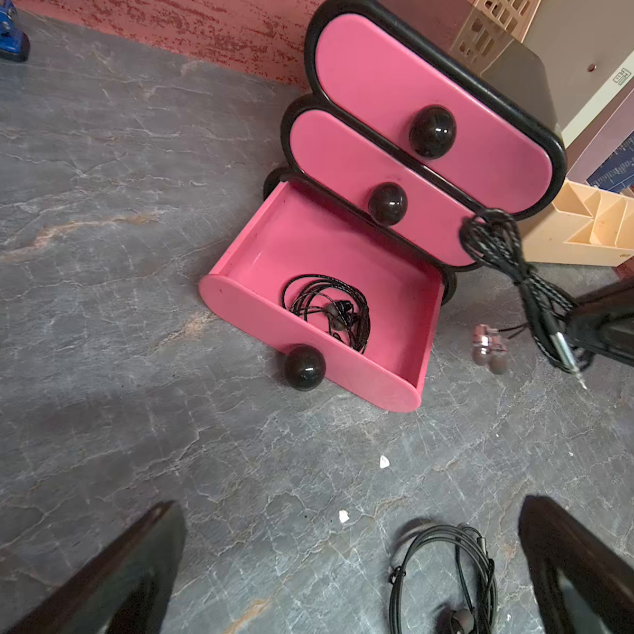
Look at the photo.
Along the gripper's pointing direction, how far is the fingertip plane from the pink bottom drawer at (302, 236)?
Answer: 10.4 inches.
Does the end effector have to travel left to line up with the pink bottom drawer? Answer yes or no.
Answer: Yes.
